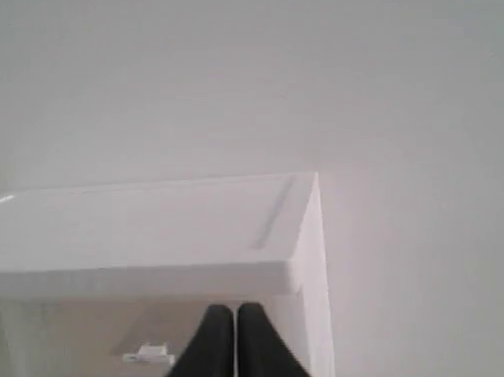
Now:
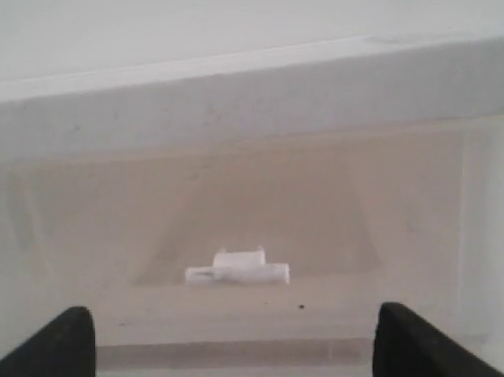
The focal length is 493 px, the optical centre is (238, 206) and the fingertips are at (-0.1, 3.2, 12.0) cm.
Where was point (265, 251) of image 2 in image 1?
[166, 345]
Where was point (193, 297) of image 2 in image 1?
[129, 367]
